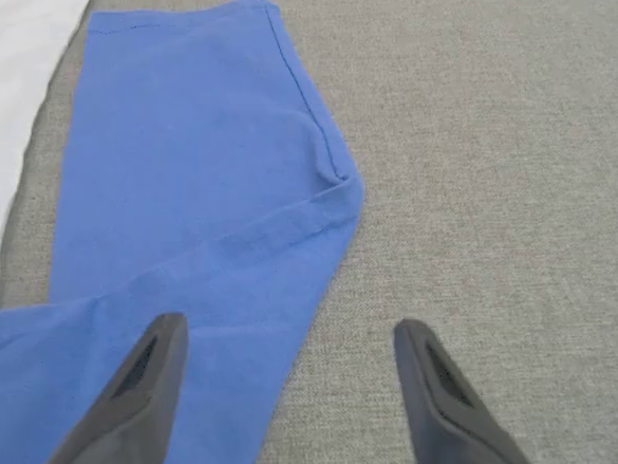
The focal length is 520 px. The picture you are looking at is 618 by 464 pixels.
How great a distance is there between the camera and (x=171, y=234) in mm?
189

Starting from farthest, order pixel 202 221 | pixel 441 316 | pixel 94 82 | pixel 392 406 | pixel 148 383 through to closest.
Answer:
pixel 94 82
pixel 202 221
pixel 441 316
pixel 392 406
pixel 148 383

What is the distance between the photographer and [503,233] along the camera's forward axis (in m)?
0.197

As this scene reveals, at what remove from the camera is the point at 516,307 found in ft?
0.578

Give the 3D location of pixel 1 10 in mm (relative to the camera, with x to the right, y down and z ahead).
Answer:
(-189, -137, 319)

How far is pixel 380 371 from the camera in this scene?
159mm

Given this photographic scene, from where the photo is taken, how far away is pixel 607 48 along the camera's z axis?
29.2 cm

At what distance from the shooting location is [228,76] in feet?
0.837

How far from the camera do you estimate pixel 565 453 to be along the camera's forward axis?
0.477 ft

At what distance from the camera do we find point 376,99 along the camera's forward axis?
0.249 metres

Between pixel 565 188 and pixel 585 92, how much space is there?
73mm

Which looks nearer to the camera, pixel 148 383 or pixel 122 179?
pixel 148 383

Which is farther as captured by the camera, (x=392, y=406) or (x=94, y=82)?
(x=94, y=82)

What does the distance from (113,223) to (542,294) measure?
15.4 centimetres

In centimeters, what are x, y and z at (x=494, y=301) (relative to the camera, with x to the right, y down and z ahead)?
(6.2, 2.4, 17.7)

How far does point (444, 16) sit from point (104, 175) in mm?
208

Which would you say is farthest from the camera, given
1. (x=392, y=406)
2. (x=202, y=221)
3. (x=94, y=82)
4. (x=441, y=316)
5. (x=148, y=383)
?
(x=94, y=82)

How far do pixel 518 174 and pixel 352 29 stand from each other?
0.427ft

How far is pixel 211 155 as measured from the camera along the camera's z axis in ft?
0.715

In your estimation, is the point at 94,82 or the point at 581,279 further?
the point at 94,82

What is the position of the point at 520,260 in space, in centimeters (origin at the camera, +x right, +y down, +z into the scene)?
(7.4, 1.0, 18.9)

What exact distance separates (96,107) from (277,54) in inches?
3.62

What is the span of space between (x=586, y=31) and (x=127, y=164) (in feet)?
0.832
